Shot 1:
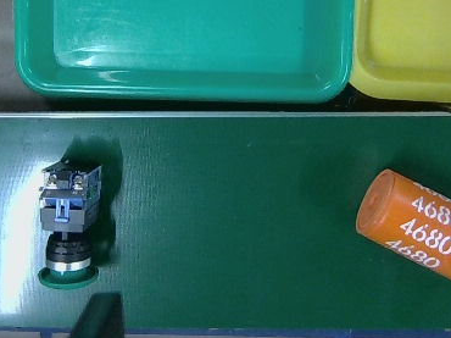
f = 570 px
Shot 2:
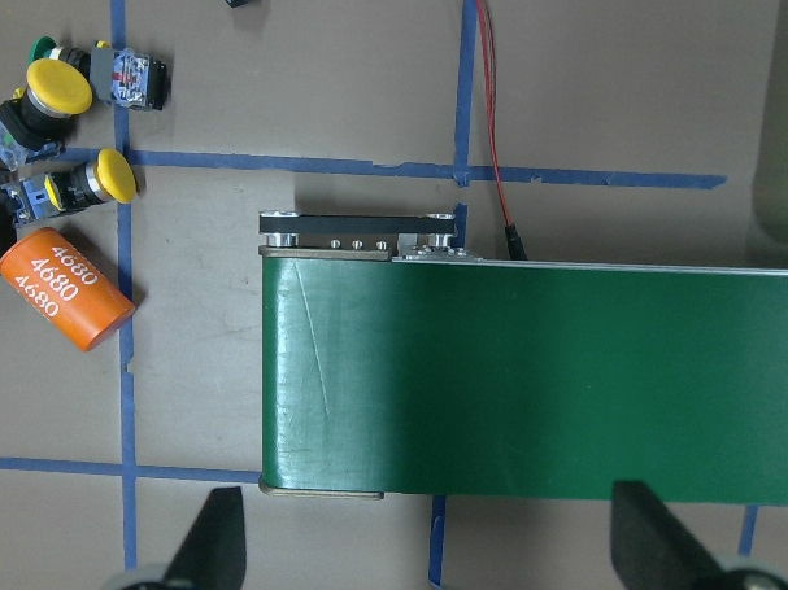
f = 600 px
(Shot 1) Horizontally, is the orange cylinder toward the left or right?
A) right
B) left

A

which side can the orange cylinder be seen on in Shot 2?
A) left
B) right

A

